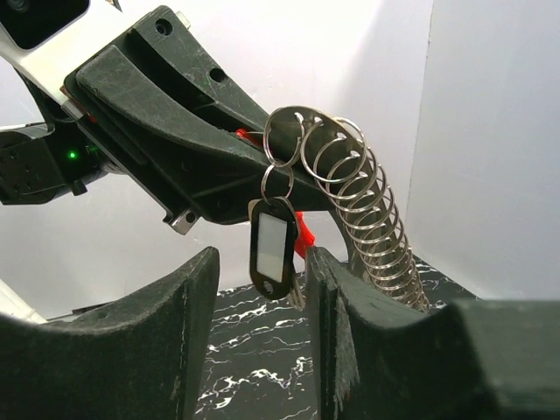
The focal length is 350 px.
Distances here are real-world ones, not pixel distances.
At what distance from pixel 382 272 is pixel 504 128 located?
670mm

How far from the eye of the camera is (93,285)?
695 mm

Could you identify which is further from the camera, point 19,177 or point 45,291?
point 45,291

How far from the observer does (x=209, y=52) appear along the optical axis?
61.9cm

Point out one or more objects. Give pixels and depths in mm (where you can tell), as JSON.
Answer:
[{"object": "silvery keys", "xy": [297, 296]}, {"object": "rings", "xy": [293, 144]}, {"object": "white label", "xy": [272, 245], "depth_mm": 148}, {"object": "long metal spring coil", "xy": [367, 219], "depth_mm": 135}]

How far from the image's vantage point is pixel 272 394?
526 millimetres

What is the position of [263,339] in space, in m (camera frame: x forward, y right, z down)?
(0.631, -0.031, 0.233)

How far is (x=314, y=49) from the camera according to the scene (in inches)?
27.12

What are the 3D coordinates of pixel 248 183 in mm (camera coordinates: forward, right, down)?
(169, -16, -15)

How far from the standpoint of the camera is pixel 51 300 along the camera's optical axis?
26.52 inches

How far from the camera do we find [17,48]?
14.7 cm

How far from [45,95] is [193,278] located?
19.5 cm

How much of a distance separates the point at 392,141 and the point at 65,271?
0.773 m

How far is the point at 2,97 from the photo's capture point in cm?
55.9

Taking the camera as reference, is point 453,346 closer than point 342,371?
Yes

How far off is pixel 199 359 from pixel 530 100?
741 millimetres

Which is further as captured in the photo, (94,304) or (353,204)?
(94,304)

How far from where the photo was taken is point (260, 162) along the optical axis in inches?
5.94
